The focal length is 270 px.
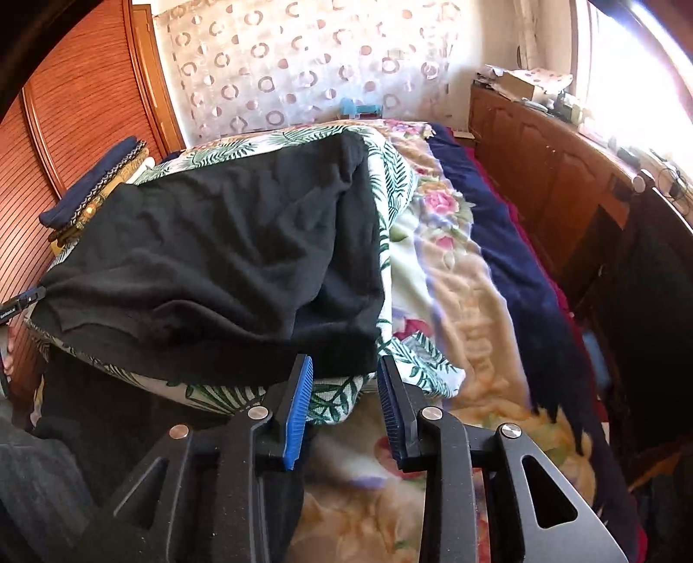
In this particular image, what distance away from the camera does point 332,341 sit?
14.0 centimetres

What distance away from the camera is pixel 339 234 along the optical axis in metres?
0.20

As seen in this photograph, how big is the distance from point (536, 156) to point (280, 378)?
59.10 inches

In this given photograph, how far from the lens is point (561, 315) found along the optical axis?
0.42 metres

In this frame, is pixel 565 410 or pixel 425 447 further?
pixel 565 410

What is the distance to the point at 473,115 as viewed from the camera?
1.53 m

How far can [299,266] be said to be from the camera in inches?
6.86

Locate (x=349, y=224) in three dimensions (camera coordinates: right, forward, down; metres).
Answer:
(0.004, 0.210, -0.058)

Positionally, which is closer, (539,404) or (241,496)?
(241,496)

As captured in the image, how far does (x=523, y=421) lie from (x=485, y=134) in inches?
73.24

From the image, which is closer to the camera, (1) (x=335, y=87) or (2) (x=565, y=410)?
(2) (x=565, y=410)

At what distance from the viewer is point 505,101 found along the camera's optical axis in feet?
3.51

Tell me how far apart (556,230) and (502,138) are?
72.6 cm

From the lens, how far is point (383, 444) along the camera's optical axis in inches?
11.95

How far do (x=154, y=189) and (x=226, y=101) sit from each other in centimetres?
191.5

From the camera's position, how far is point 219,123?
1710mm

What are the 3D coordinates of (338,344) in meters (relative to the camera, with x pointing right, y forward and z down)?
(-0.003, 0.140, 0.025)

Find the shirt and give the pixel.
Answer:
[225, 260]
